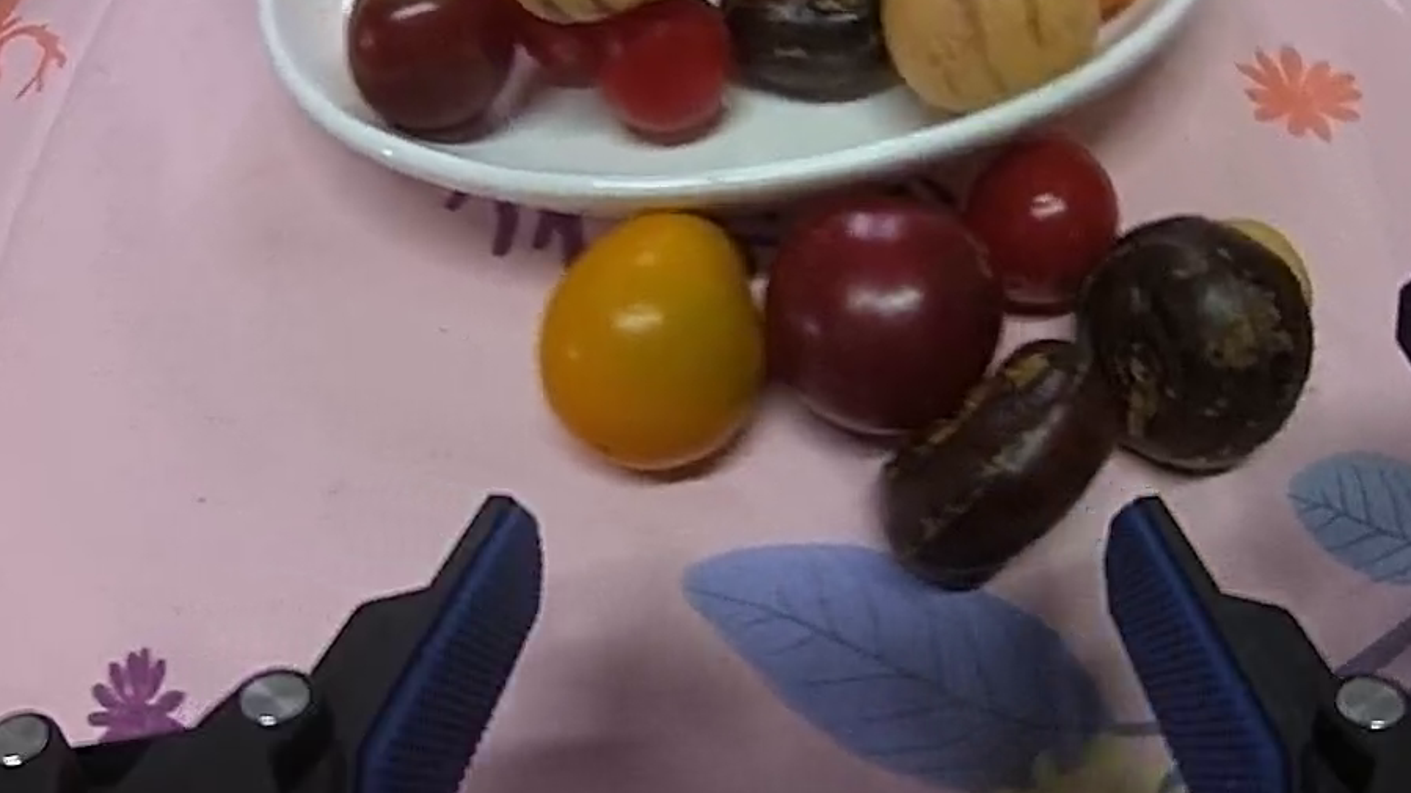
Prompt: Does nudging the wrinkled dark passion fruit near <1198, 330> toward the left edge of the picture mean closing in on the yellow tomato near <648, 330> sideways?
Response: Yes.

Prompt: Between the yellow tomato near <648, 330> and the wrinkled dark passion fruit near <1198, 330>, which has the larger pixel column number, counting from the image's left edge: the yellow tomato near <648, 330> or the wrinkled dark passion fruit near <1198, 330>?
Response: The wrinkled dark passion fruit.

Prompt: Scanning the photo bottom row first and moving up, which gets encountered earlier, the small red tomato near <1041, 211> or the yellow tomato near <648, 330>?
Response: The yellow tomato.

Prompt: Which way should the small red tomato near <1041, 211> slide to reach the farther side edge of the photo, right or left?
Response: Left.

